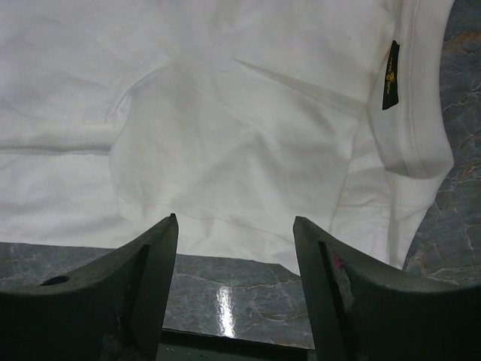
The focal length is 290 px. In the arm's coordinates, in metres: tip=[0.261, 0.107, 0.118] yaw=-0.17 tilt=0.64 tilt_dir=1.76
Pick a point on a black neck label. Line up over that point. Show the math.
Black neck label: at (391, 98)
Where the gripper would land: (267, 172)
Gap right in the image ≈ 0.086 m
Gap up in the image ≈ 0.061 m
Image right, in the arm's axes = (cos(yaw), sin(yaw)) = (cos(-0.17), sin(-0.17)) = (0.986, -0.169)
Image up, in the arm's axes = (-sin(yaw), cos(yaw)) = (0.169, 0.986)
Move = gap right × image right + gap up × image up = 0.086 × (0.986, -0.169) + 0.061 × (0.169, 0.986) = (0.095, 0.046) m
Goal = tip + move = (0.261, 0.107) + (0.095, 0.046) = (0.356, 0.153) m
Length of the move = √(0.095² + 0.046²) = 0.106 m
Lined up before the move (within 0.02 m)? 0.106 ≥ 0.02, so no
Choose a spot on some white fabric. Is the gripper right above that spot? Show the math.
White fabric: at (258, 127)
Where the gripper would land: (267, 172)
Gap right in the image ≈ -0.009 m
Gap up in the image ≈ 0.038 m
Image right, in the arm's axes = (cos(yaw), sin(yaw)) = (cos(-0.17), sin(-0.17)) = (0.986, -0.169)
Image up, in the arm's axes = (-sin(yaw), cos(yaw)) = (0.169, 0.986)
Move = gap right × image right + gap up × image up = -0.009 × (0.986, -0.169) + 0.038 × (0.169, 0.986) = (-0.002, 0.039) m
Goal = tip + move = (0.261, 0.107) + (-0.002, 0.039) = (0.259, 0.146) m
Length of the move = √((-0.002)² + 0.039²) = 0.039 m
Lined up (within 0.02 m)? 0.039 ≥ 0.02, so no
